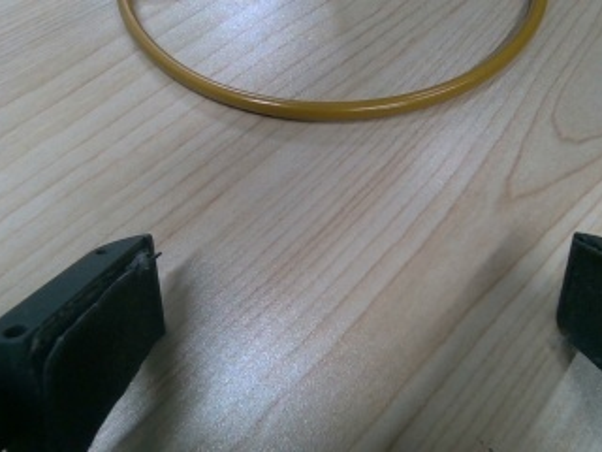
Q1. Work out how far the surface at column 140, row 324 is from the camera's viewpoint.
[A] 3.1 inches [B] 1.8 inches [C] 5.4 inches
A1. [A] 3.1 inches

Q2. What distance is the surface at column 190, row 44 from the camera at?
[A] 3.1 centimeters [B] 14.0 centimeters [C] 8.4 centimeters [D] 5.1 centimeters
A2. [B] 14.0 centimeters

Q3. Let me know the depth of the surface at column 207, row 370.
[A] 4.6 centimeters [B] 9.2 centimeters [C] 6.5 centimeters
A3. [B] 9.2 centimeters

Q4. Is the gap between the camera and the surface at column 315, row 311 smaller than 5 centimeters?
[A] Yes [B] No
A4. [B] No

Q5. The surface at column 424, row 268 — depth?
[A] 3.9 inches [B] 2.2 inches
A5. [A] 3.9 inches

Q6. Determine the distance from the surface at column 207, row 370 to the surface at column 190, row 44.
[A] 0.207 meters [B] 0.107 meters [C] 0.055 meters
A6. [B] 0.107 meters

